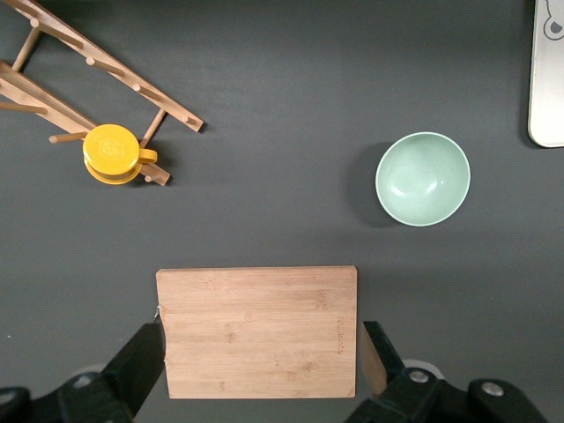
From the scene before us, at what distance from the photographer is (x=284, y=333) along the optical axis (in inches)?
22.71

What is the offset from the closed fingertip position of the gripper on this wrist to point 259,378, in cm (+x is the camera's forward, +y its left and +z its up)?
(43.0, 3.4, -22.3)

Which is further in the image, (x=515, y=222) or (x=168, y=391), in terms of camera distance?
(x=168, y=391)

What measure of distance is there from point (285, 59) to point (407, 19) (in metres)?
0.189

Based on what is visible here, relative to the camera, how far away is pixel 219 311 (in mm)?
572

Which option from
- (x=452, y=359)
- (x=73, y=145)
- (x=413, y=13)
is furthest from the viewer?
(x=452, y=359)

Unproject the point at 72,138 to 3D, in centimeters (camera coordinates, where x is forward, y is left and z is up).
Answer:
(44.5, 27.9, 10.0)

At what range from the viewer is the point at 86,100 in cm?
52.9

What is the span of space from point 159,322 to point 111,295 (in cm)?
9.6

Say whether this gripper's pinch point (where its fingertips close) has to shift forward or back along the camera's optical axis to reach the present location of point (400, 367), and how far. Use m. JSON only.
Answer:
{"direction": "back", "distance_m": 0.050}

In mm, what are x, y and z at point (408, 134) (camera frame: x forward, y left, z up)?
(529, -192, 126)

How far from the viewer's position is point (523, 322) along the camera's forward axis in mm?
580

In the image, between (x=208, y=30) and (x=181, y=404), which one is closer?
(x=208, y=30)

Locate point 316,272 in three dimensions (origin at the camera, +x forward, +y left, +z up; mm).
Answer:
(558, -52, -94)

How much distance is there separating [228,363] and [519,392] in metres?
0.562

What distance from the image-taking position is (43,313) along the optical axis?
0.595 metres

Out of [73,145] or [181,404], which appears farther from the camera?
[181,404]

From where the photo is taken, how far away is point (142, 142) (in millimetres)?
527

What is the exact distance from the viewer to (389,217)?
0.553m

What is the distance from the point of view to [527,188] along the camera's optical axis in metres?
0.540

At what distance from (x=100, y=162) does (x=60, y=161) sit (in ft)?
0.575

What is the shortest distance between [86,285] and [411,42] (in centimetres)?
65.6

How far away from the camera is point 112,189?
554 millimetres

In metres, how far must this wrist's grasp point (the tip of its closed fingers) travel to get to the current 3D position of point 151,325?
0.053

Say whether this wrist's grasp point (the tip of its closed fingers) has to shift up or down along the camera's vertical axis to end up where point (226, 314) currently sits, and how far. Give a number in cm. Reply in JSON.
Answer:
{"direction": "down", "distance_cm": 10.4}

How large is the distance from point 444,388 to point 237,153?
477mm

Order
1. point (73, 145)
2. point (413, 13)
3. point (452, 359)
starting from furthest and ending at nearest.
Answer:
point (452, 359) → point (73, 145) → point (413, 13)
